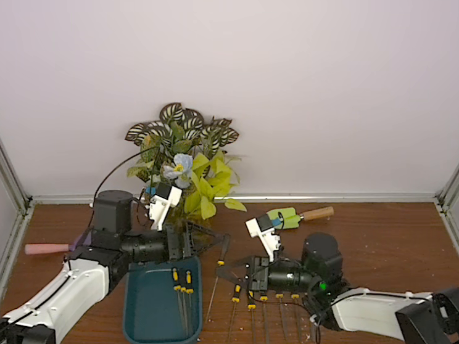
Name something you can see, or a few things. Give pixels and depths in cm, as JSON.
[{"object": "teal plastic storage box", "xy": [159, 320], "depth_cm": 99.8}]
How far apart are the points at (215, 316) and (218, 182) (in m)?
0.300
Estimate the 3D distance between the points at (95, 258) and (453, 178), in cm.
99.9
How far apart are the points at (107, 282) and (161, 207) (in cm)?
19.9
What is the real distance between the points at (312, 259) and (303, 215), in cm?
44.0
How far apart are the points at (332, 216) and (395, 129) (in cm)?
26.1
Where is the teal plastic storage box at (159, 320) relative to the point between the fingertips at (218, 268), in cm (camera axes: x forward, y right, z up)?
14.1, -12.8, -12.6
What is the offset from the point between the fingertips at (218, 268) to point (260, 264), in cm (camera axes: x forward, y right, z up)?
-3.0, 7.7, 1.0
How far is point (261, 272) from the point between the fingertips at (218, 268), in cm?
9.6
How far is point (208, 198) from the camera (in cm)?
94.4
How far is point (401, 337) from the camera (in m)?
0.607
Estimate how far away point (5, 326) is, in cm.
51.1
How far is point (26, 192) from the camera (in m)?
1.271
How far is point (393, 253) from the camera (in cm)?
113.2
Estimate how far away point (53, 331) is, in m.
0.496
